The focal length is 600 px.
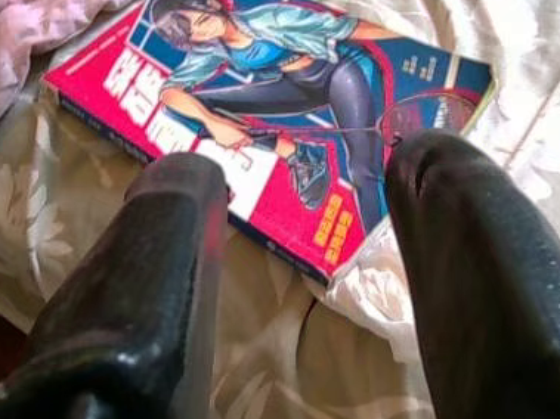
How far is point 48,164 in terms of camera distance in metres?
0.337

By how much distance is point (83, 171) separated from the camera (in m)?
0.330

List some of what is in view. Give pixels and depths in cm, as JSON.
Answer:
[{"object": "comic book", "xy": [269, 114], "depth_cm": 32.1}]

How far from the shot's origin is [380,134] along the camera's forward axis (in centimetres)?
30.7

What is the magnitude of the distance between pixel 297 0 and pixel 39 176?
0.187m

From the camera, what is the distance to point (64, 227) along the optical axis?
1.068 feet

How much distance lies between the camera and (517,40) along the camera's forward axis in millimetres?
361

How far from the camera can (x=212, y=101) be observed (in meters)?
0.329

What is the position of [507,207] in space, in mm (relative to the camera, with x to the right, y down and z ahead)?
(27, 0, 71)

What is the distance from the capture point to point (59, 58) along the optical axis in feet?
1.165

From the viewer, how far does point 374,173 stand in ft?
0.962

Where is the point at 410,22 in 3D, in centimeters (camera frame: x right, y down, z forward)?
(8.1, -11.6, 37.2)

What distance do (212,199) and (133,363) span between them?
0.028m

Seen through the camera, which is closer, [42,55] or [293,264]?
[293,264]

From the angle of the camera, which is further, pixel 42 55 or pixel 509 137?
pixel 42 55

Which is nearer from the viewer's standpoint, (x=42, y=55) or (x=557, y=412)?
(x=557, y=412)

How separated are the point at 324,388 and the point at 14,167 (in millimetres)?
219

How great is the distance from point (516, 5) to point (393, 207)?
0.337 metres
